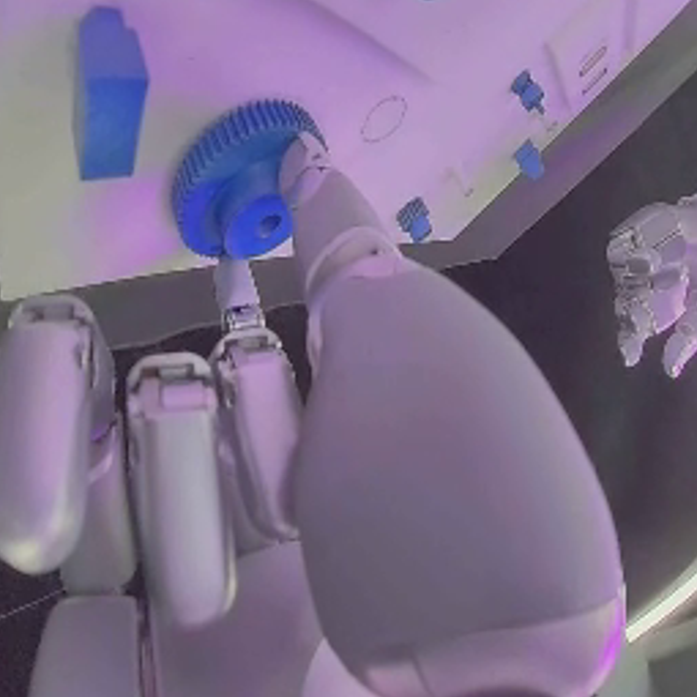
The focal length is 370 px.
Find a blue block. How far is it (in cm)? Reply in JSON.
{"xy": [113, 94], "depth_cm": 5.5}
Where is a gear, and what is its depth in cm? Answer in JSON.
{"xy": [241, 181], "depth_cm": 11.5}
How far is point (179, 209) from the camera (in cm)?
11.6
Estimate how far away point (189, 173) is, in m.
0.11
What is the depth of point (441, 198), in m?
0.27
